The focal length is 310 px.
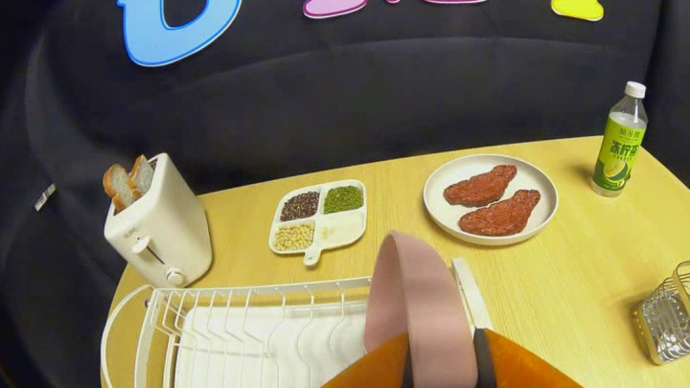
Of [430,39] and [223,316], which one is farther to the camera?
[430,39]

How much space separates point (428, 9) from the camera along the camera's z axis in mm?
474

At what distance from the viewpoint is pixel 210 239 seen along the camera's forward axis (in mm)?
536

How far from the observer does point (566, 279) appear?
0.948 ft

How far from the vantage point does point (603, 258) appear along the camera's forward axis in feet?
0.947

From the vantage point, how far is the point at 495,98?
1.929 feet

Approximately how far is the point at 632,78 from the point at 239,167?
1.033 m

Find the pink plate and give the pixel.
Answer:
(424, 302)

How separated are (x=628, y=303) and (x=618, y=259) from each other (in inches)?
3.07

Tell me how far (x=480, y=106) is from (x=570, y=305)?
50.0 cm

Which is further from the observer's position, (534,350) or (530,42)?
(530,42)

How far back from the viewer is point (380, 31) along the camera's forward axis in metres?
0.505

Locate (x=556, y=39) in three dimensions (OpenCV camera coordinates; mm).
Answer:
(418, -406, 491)

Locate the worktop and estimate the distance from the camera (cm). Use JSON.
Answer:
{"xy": [586, 273], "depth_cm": 28.2}

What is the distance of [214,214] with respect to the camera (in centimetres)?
60.5

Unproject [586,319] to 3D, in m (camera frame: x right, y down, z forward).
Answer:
(0.249, 0.160, 0.237)

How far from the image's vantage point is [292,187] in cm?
60.5

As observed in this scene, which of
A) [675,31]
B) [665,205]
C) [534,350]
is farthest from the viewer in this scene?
[675,31]

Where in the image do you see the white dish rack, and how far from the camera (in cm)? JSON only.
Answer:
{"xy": [232, 350], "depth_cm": 34.1}

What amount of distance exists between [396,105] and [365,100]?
6.3 cm
